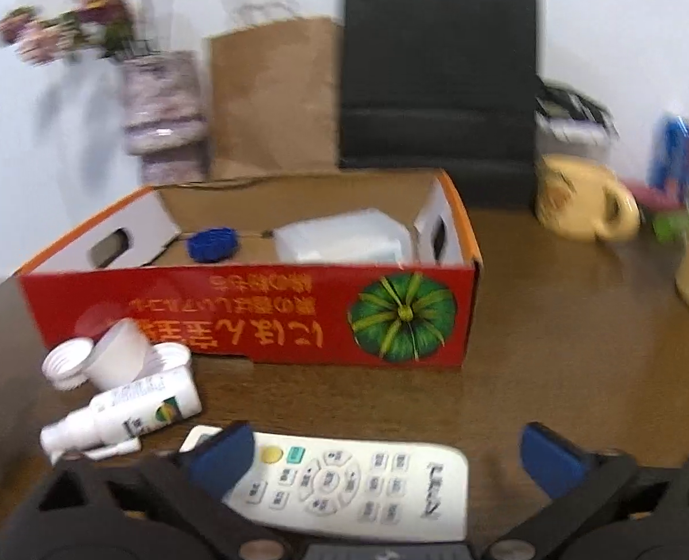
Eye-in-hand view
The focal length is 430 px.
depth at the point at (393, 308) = 0.227 m.
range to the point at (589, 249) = 0.410 m.
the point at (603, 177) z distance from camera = 0.416 m.
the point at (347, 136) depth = 0.525 m.
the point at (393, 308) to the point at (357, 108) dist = 0.364 m.
